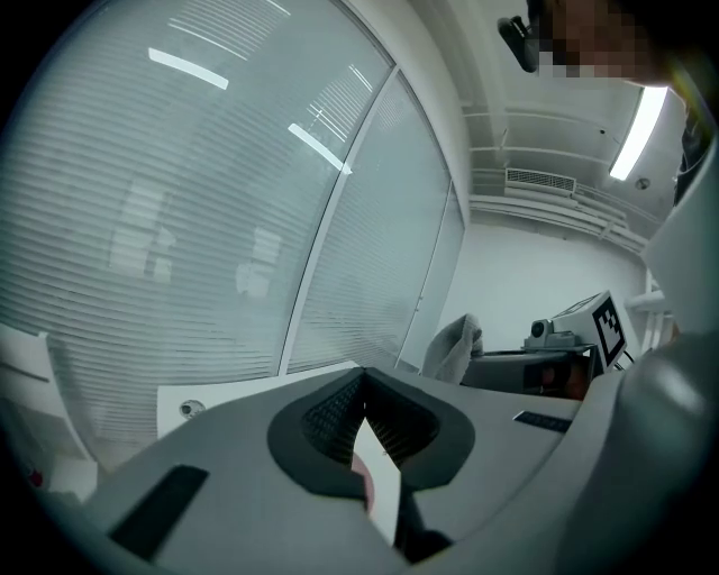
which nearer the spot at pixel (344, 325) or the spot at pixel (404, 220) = the spot at pixel (344, 325)
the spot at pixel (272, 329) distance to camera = 20 inches
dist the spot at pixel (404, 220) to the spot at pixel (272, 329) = 34 inches
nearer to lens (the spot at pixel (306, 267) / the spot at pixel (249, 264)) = the spot at pixel (249, 264)
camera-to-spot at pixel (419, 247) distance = 45 inches
